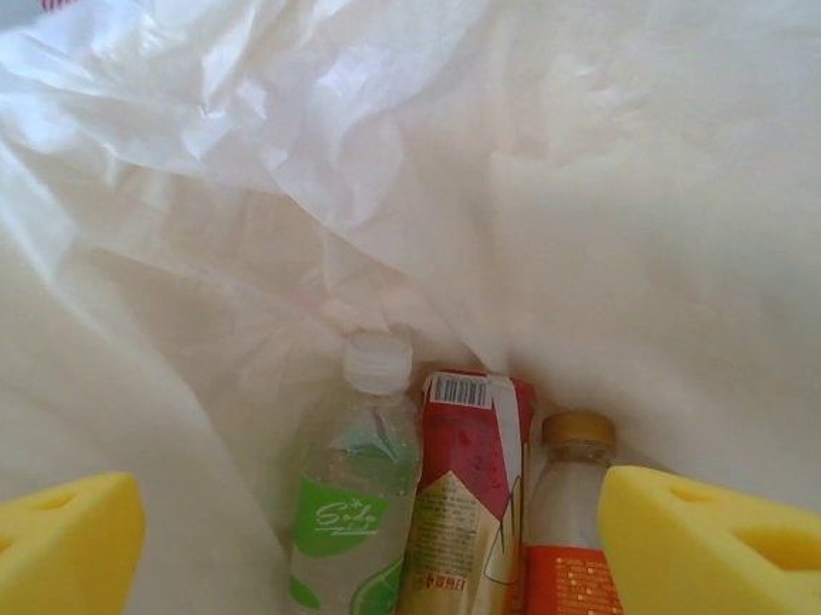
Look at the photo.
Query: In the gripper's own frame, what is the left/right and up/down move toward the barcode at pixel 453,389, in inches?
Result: 2 in right / 4 in down.
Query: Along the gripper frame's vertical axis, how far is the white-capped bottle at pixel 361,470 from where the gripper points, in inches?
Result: 5 in down.
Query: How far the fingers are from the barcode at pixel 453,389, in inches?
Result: 9 in.
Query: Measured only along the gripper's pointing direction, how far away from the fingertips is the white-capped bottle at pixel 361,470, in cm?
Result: 12 cm.
